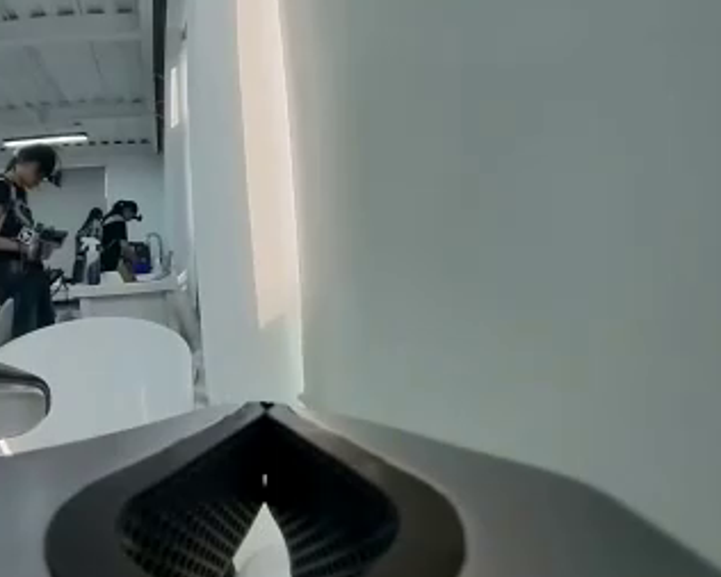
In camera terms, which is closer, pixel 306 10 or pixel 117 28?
pixel 306 10

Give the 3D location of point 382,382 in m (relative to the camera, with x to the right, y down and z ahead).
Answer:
(0.029, 0.117, 0.444)

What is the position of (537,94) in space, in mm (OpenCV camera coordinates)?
(130, -128, 217)

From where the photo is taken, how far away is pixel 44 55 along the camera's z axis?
174.0 cm

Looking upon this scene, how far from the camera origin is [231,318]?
60.7 cm

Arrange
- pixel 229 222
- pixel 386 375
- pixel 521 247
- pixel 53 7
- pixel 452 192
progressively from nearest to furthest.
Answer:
pixel 521 247 → pixel 452 192 → pixel 386 375 → pixel 229 222 → pixel 53 7

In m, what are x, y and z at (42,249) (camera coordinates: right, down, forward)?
(-1.428, -0.135, 1.133)

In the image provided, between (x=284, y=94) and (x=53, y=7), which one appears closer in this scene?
(x=284, y=94)

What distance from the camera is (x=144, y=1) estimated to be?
1.485m

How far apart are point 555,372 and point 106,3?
3.147m

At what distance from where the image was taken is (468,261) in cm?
30.4

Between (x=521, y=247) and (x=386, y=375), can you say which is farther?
(x=386, y=375)

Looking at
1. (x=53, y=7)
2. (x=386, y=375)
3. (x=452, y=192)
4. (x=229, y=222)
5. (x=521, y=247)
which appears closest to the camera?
(x=521, y=247)

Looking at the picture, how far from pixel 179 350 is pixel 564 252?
1.074 m

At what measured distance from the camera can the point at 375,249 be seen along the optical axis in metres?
0.421

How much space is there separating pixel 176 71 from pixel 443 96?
2.471m

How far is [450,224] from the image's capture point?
0.314 m

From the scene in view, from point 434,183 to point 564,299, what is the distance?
15.3 centimetres

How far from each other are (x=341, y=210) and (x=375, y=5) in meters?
0.268

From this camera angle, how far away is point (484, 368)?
11.95 inches

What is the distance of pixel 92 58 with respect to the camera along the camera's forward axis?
2.055 metres

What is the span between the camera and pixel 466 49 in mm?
252

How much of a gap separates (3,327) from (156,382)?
61.8 centimetres
